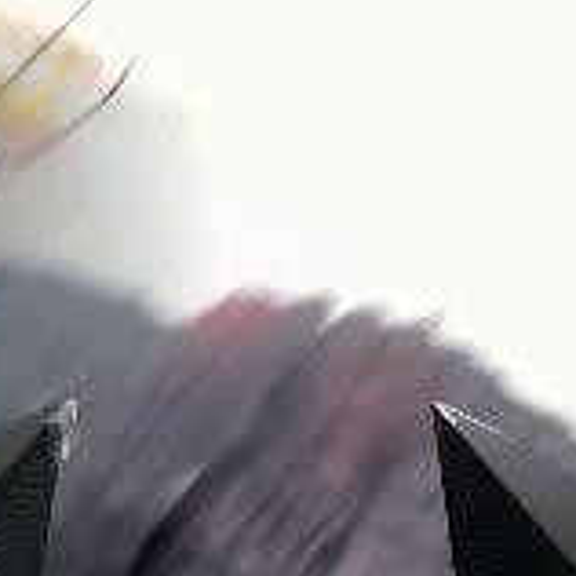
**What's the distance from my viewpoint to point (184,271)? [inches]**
26.4

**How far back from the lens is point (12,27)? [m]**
0.840

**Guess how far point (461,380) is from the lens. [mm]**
575

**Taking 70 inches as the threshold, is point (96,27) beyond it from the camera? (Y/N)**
N

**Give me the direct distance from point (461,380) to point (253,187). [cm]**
24.6

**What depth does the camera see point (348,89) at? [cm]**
74.8

